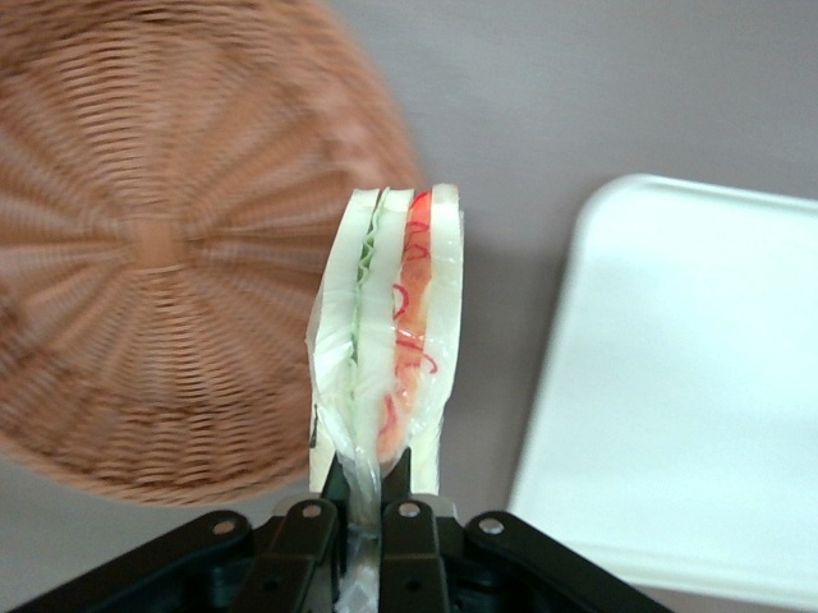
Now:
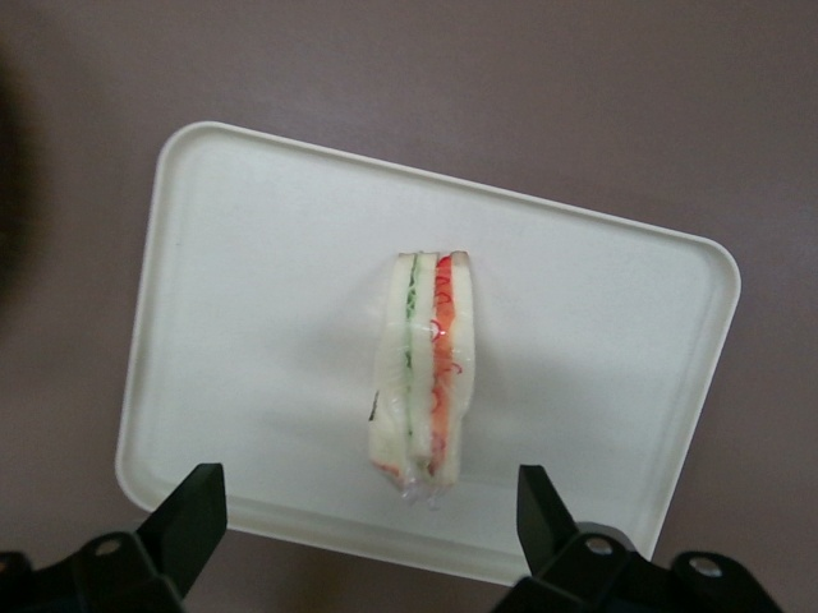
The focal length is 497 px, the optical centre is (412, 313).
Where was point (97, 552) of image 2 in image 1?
on the gripper
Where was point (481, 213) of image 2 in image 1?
out of view
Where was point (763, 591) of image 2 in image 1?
on the gripper
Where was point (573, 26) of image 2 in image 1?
out of view
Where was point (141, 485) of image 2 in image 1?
hidden
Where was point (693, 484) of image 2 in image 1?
out of view
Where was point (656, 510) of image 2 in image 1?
out of view
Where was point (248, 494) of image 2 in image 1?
[627, 541]
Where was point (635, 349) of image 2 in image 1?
out of view
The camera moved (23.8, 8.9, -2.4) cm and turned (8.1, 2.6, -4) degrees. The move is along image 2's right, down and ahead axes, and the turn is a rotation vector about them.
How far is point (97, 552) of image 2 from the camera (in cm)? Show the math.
Match in image 1: it moves with the camera, so can't triangulate
Depth ≈ 10.1 cm
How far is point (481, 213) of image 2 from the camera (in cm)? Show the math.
Match in image 1: out of view, so can't triangulate
Depth ≈ 31.9 cm
